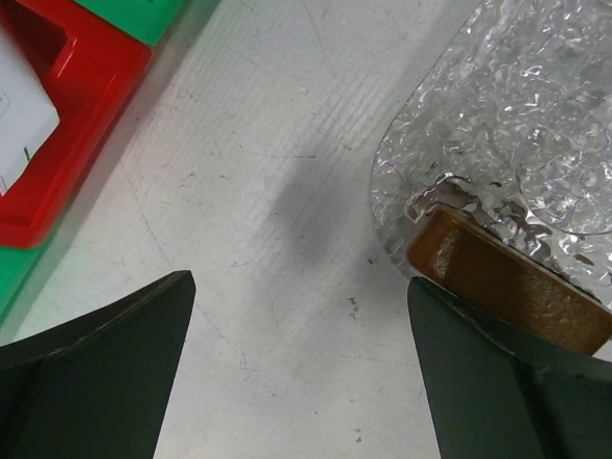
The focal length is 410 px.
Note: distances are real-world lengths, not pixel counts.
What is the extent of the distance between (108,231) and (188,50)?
0.107 meters

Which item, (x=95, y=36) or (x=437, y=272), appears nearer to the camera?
(x=437, y=272)

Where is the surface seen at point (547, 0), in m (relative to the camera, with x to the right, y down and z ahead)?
(0.095, -0.090, 0.159)

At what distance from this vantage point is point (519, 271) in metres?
0.110

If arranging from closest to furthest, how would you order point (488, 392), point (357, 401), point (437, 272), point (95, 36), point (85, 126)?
1. point (488, 392)
2. point (437, 272)
3. point (95, 36)
4. point (85, 126)
5. point (357, 401)

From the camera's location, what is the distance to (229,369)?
0.234 m

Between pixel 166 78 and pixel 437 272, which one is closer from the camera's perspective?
pixel 437 272

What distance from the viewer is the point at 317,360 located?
221mm

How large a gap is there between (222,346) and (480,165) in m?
0.165

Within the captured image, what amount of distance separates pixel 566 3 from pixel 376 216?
113 mm

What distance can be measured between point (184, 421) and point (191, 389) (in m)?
0.025

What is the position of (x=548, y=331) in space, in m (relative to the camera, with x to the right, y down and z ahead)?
(0.066, 0.028, 0.109)

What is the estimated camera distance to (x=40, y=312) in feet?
0.834

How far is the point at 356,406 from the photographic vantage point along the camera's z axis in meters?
0.222

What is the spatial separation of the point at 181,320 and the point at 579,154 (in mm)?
173

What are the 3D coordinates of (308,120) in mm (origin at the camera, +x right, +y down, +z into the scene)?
(1, -50, 191)

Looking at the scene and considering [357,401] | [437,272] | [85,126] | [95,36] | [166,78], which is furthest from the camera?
[357,401]

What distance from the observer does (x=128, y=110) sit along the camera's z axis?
8.25 inches

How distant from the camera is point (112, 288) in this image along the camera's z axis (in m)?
0.238

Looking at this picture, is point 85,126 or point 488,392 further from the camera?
point 85,126

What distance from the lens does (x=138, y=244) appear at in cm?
22.7

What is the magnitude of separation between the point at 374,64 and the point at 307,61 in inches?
1.20

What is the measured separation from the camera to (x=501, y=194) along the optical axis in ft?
0.590
